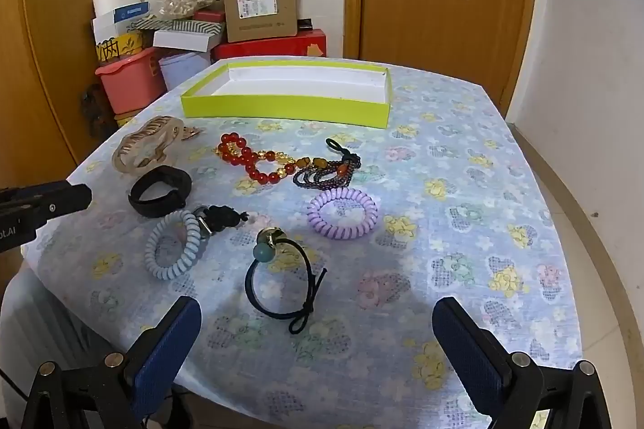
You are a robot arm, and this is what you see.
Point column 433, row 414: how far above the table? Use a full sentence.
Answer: Relative to the table, the height of point column 433, row 414 is 0 mm.
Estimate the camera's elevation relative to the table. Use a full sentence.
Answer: The camera is 159 mm above the table.
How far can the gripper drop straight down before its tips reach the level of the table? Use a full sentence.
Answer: The fingertips are 38 mm off the table.
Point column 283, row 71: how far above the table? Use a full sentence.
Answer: Point column 283, row 71 is 16 mm above the table.
